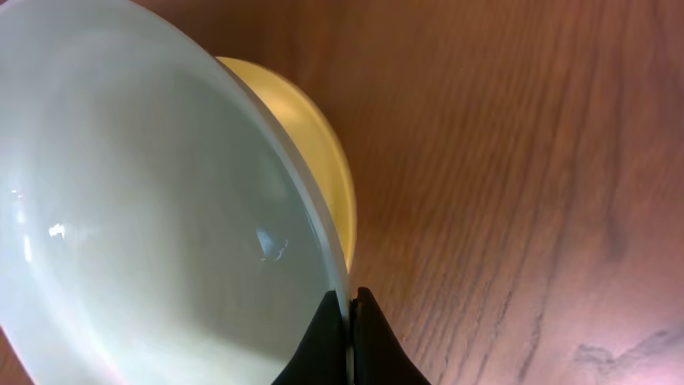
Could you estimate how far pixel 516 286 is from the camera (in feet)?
0.545

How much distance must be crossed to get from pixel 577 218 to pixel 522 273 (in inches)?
1.43

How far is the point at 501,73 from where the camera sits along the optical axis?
0.176 metres

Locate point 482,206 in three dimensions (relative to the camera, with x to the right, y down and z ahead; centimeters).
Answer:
(7.2, 0.8, 17.3)

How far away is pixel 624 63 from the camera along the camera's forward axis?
0.534ft

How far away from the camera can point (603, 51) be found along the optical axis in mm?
165

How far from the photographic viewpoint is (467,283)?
17.2 cm

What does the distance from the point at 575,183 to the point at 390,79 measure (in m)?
0.105

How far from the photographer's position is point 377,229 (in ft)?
0.603

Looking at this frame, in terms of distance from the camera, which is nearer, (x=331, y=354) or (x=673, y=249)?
(x=331, y=354)

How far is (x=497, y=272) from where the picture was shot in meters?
0.169

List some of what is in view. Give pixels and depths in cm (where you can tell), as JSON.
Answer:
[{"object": "yellow plate", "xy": [310, 150], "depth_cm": 19.1}, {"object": "mint plate", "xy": [150, 203]}]

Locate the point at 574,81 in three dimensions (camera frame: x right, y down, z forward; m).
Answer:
(0.115, -0.053, 0.167)

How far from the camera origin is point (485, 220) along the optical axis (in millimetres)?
172

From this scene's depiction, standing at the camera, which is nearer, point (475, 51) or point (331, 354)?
point (331, 354)

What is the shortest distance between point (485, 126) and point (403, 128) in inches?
1.62

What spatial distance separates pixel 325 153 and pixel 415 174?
5.0 centimetres

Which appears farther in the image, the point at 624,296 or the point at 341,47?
the point at 341,47
